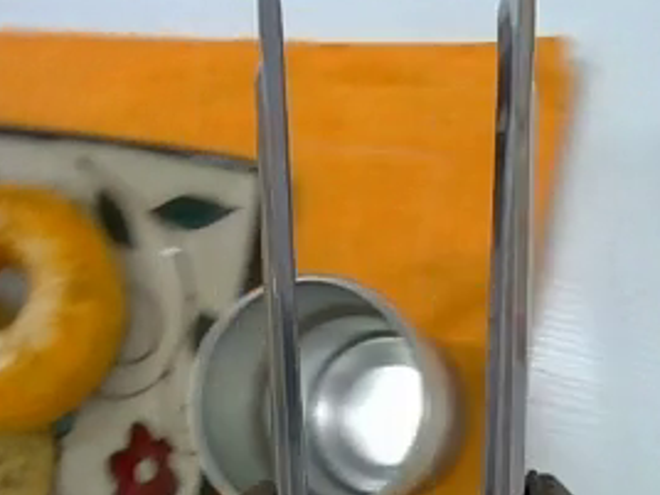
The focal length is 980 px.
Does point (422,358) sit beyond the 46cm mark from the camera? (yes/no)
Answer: no
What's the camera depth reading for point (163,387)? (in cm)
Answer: 39.7cm
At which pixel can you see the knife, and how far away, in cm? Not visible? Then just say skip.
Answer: skip
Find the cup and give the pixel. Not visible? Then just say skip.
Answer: (328,402)
